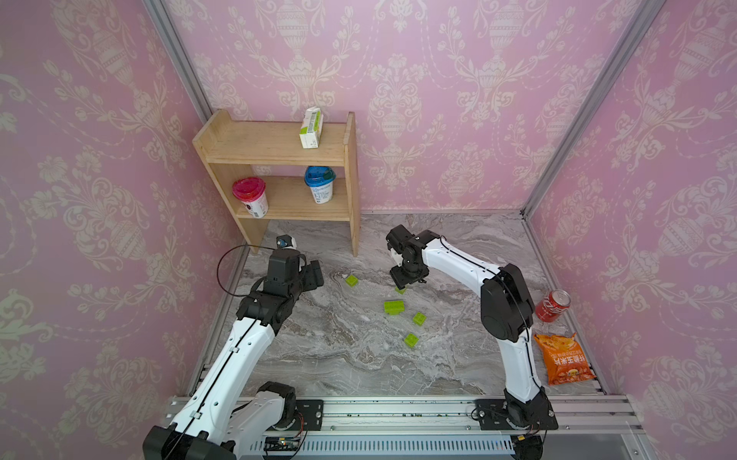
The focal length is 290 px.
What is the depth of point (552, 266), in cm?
110.0
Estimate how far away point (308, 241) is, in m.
1.133
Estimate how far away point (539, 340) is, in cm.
83.3
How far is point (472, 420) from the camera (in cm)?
74.2
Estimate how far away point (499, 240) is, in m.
1.136
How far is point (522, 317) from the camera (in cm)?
55.7
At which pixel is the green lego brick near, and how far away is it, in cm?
(411, 340), 86.8 cm
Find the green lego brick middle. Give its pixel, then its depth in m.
(419, 318), 0.905 m
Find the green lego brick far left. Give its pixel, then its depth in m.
(352, 280), 0.998 m
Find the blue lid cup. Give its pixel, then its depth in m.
(320, 183), 0.881 m
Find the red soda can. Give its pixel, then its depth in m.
(557, 301), 0.842 m
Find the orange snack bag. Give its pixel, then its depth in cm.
(566, 362), 79.1 cm
